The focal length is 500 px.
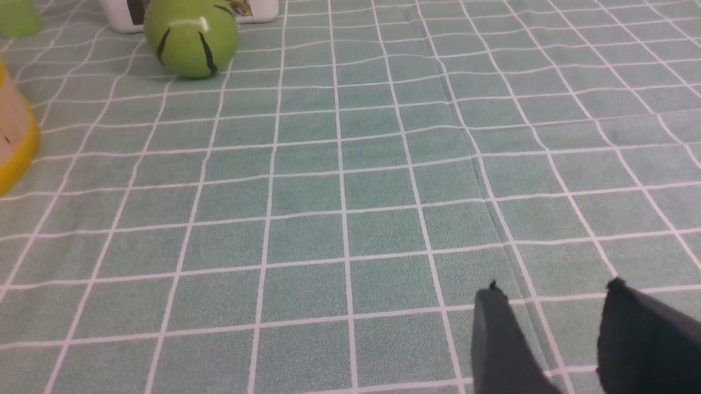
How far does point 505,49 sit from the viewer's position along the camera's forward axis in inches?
18.46

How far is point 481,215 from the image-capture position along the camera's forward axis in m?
0.32

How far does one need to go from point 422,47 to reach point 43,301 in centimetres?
37.2

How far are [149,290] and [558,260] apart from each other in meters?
0.23

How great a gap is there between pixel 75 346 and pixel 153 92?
9.97 inches

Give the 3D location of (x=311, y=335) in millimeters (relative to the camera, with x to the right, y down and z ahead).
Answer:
(-26, 68, 259)

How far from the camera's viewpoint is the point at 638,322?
92mm

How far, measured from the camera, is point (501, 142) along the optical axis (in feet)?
1.21

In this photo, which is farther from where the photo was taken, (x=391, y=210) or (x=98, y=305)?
(x=391, y=210)

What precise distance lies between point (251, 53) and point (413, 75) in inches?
6.45

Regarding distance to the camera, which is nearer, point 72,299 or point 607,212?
point 72,299

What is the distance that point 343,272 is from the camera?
288mm

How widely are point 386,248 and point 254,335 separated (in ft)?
0.30

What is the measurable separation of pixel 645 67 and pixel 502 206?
0.23 m

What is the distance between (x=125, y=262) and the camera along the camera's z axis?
0.30 m

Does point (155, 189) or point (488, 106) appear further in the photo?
point (488, 106)

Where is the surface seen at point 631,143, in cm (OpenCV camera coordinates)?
(19.5, -4.5, 35.9)

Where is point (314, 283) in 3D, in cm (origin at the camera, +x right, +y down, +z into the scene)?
(-2.6, 4.4, 28.3)

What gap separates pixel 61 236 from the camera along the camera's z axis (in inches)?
12.46

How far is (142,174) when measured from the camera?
35.9cm

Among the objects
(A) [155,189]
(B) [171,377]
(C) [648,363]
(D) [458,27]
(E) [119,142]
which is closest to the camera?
(C) [648,363]

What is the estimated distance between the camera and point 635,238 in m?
0.30

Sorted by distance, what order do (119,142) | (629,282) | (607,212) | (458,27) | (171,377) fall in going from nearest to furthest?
(171,377), (629,282), (607,212), (119,142), (458,27)
